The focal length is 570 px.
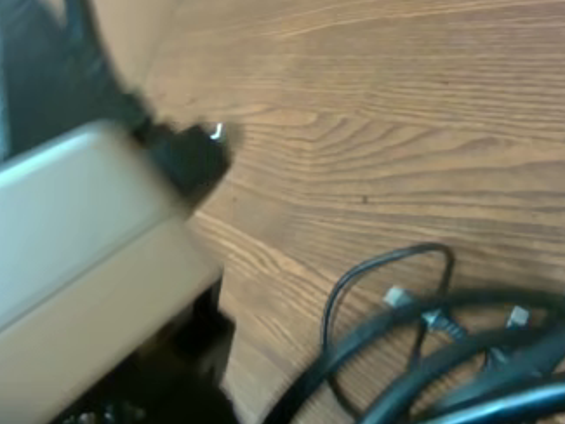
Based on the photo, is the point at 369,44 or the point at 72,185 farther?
the point at 369,44

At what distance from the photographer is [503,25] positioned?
0.377 metres

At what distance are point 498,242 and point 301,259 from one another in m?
0.164

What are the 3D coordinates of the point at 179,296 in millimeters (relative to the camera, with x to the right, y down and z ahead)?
(-11, 9, 61)

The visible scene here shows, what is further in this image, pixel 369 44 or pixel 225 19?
pixel 225 19

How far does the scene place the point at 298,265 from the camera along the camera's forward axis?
17.53 inches

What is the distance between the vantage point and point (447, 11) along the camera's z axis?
0.422 m

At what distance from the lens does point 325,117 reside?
488 mm

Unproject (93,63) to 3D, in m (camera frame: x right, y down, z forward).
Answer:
(-0.027, -0.021, 0.081)

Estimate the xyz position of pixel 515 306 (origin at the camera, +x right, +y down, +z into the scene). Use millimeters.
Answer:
(119, 48, 286)

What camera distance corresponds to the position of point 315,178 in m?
0.470

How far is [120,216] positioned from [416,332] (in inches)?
11.93

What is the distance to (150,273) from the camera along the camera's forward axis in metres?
0.060

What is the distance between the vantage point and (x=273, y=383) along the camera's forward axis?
16.41 inches

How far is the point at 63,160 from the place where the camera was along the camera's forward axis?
60mm

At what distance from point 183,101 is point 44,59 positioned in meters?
0.678

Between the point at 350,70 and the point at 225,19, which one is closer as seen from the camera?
the point at 350,70

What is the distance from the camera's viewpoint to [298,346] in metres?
0.411

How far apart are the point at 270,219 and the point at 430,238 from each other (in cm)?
17.3

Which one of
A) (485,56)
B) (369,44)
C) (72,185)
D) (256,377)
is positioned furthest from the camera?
(369,44)

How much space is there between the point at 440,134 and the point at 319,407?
20.1 cm

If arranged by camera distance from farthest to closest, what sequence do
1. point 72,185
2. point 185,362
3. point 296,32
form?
1. point 296,32
2. point 185,362
3. point 72,185
